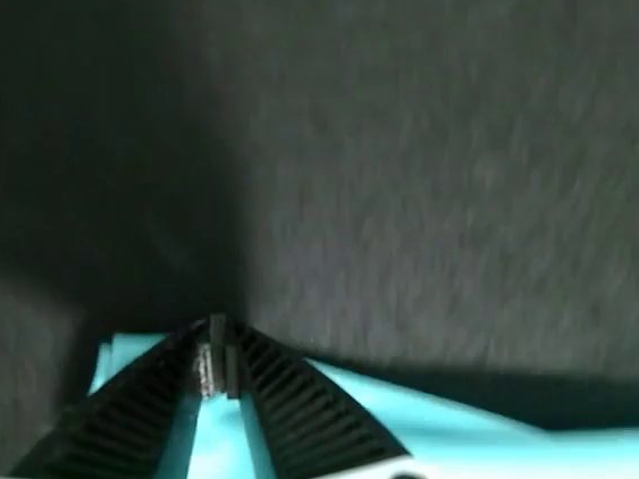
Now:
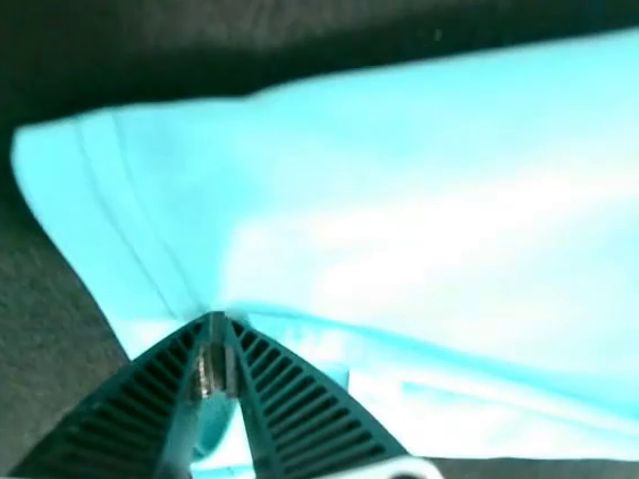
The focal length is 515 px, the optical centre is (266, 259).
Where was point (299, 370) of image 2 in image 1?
on the gripper
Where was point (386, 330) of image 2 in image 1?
out of view
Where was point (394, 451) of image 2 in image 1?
on the gripper
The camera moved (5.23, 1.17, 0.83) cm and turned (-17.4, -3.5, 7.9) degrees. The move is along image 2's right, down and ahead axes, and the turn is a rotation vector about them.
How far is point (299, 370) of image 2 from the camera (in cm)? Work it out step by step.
Match in image 1: it moves with the camera, so can't triangulate
Depth ~ 10.5 cm
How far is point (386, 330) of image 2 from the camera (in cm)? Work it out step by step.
Match in image 1: out of view, so can't triangulate
Depth ~ 15.4 cm
